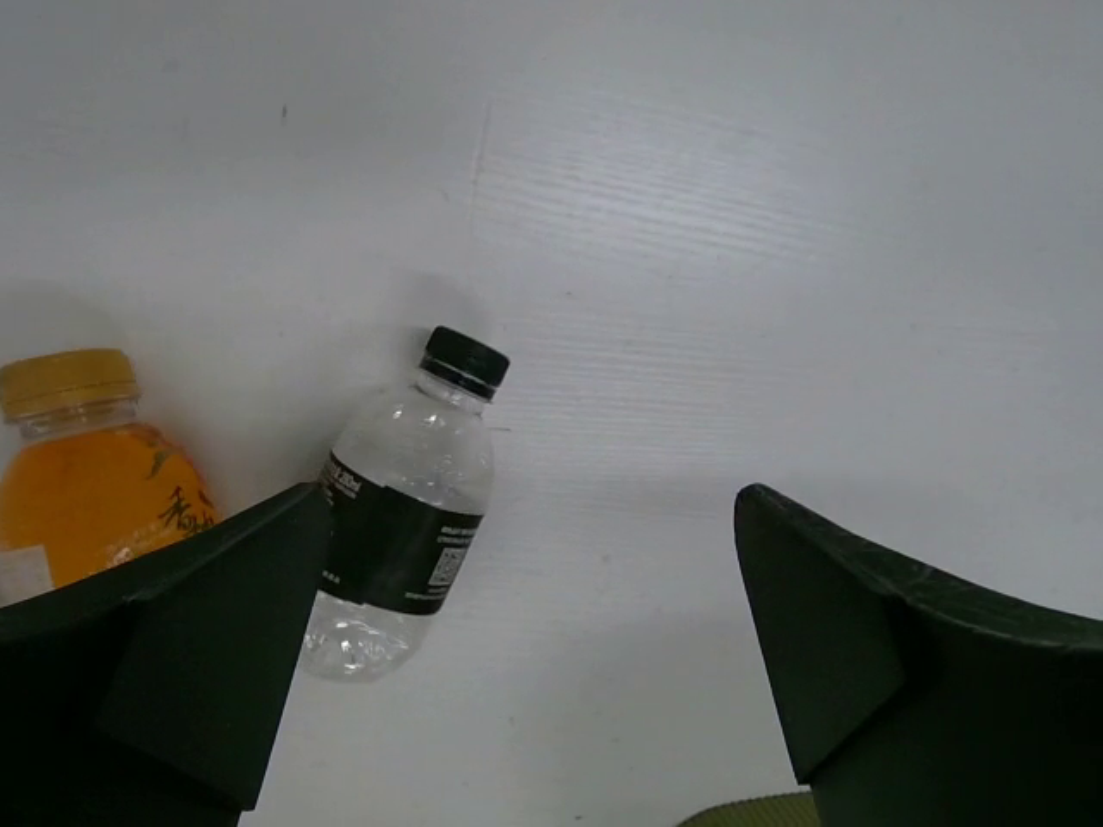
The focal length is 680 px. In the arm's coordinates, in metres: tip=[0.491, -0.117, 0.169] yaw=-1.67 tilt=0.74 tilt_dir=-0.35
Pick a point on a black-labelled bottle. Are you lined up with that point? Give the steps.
Black-labelled bottle: pixel (400, 517)
Spot straight below the gripper: (476, 412)
Offset right in the image ≈ -0.030 m
Offset up in the image ≈ -0.033 m
Image right, in the arm's axes = (cos(yaw), sin(yaw)) = (cos(-1.67), sin(-1.67)) = (-0.099, -0.995)
Image up, in the arm's axes = (-sin(yaw), cos(yaw)) = (0.995, -0.099)
Move = offset right · image right + offset up · image up = -0.030 · (-0.099, -0.995) + (-0.033) · (0.995, -0.099) = (-0.030, 0.033) m
Goal = tip + move = (0.491, -0.117) + (-0.030, 0.033) = (0.461, -0.084) m
Length of the move = √((-0.030)² + 0.033²) = 0.045 m
Lined up (within 0.02 m)? 0.045 ≥ 0.02, so no
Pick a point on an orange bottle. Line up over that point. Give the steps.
Orange bottle: pixel (95, 483)
Spot straight below the gripper: (476, 412)
Offset right in the image ≈ -0.128 m
Offset up in the image ≈ -0.016 m
Image right, in the arm's axes = (cos(yaw), sin(yaw)) = (cos(-1.67), sin(-1.67)) = (-0.099, -0.995)
Image up, in the arm's axes = (-sin(yaw), cos(yaw)) = (0.995, -0.099)
Move = offset right · image right + offset up · image up = -0.128 · (-0.099, -0.995) + (-0.016) · (0.995, -0.099) = (-0.003, 0.129) m
Goal = tip + move = (0.491, -0.117) + (-0.003, 0.129) = (0.488, 0.012) m
Length of the move = √((-0.003)² + 0.129²) = 0.129 m
Already lined up (within 0.02 m)? 0.129 ≥ 0.02, so no
